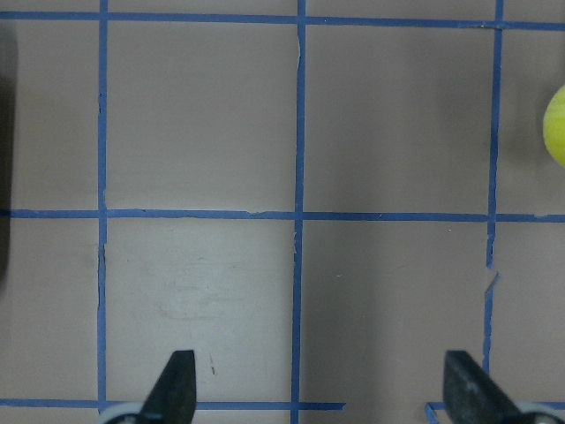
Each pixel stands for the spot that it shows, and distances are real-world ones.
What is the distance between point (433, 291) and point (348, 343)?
0.125 m

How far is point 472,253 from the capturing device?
511 mm

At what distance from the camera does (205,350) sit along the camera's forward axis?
1.671 feet

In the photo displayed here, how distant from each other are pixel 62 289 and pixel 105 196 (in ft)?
0.416

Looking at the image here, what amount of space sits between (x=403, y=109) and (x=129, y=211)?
360 mm

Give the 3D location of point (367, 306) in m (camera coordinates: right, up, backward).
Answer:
(0.102, -0.119, -0.511)

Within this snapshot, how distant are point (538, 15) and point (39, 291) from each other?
705mm

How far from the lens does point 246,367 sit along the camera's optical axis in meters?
0.511

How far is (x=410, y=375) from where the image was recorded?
1.691 ft

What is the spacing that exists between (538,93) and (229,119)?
0.384 meters

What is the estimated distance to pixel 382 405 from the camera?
516 mm

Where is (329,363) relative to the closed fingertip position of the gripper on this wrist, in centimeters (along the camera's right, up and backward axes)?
(4.3, -13.3, -35.2)

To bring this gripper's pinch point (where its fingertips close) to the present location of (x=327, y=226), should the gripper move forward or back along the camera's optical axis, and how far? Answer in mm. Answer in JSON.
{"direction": "forward", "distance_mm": 346}

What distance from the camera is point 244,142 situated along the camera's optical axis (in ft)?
1.646

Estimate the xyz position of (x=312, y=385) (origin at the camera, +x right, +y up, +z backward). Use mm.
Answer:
(32, -219, -513)

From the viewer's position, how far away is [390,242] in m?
0.509

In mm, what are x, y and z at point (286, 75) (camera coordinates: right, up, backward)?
(0, 166, -500)

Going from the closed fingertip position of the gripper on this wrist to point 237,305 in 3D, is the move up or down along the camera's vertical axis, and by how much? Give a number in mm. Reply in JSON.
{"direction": "down", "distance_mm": 58}

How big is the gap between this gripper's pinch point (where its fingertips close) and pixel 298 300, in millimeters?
353

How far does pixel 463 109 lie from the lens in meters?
0.505

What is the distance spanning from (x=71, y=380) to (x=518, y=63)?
682 millimetres

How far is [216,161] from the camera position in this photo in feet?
1.646
